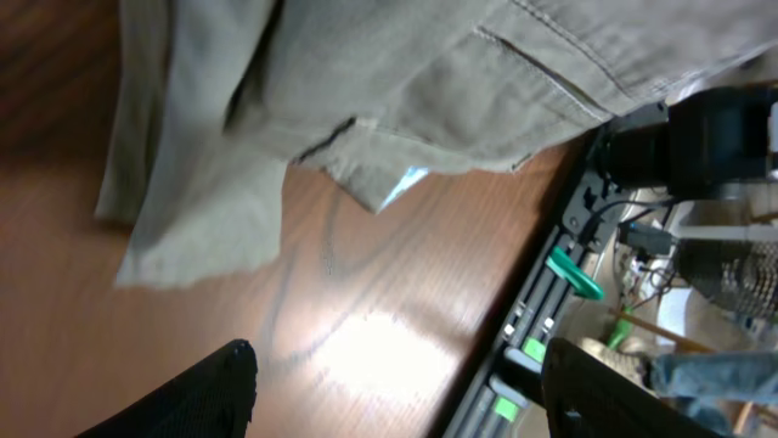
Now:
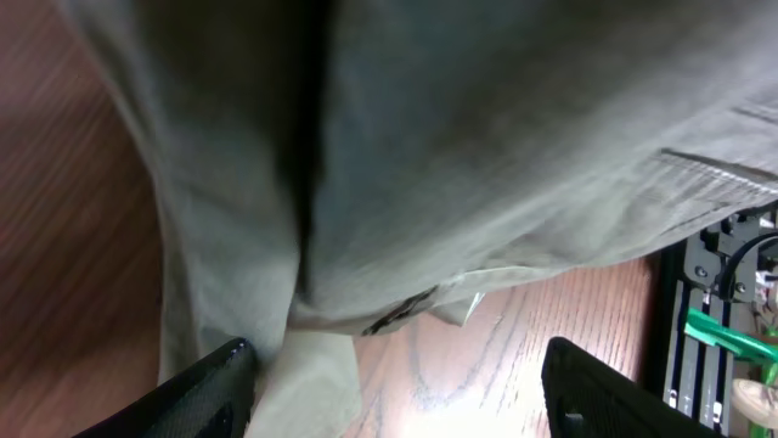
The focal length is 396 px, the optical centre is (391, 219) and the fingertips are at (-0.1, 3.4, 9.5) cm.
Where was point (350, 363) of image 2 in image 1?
[276, 205]
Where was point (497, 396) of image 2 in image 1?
[389, 278]
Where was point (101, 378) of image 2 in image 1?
[28, 182]
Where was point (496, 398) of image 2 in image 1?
[387, 280]
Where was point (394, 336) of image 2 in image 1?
[316, 208]
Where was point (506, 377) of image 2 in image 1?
[400, 265]
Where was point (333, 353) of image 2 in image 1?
[262, 193]
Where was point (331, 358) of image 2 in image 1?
[259, 199]
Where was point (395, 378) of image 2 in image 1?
[309, 243]
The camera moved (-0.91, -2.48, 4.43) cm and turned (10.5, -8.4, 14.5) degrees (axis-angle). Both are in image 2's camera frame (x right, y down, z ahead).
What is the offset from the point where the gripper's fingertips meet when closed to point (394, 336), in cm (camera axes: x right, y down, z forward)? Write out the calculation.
Match in image 1: (316, 208)
Lens distortion: small
Without the rotation = (316, 208) rotated by (-10.5, 8.4, -14.5) degrees = (383, 292)
Parallax in y = 292 − 336 = -44 px
Pixels from centre = 292 − 219 = 73 px
Depth = (focal length × move down − pixels from centre × move ahead) ÷ parallax = (396 × (-2.48) − 73 × 4.43) ÷ (-44) = (-982.08 − 323.39) ÷ (-44) = -1305.47 ÷ (-44) = 29.7 cm
Right of the camera = (x − centre x) × depth ÷ focal length = (394 − 391) × 29.7 ÷ 396 = 0.2 cm
Down from the camera = (y − centre y) × depth ÷ focal length = (336 − 219) × 29.7 ÷ 396 = 8.8 cm
Offset = (right, down, depth) − fingertips = (0.2, 8.8, 29.7) − (-0.1, 3.4, 9.5) = (0.3, 5.4, 20.2) cm
Would closing now pinch that exact spot? no
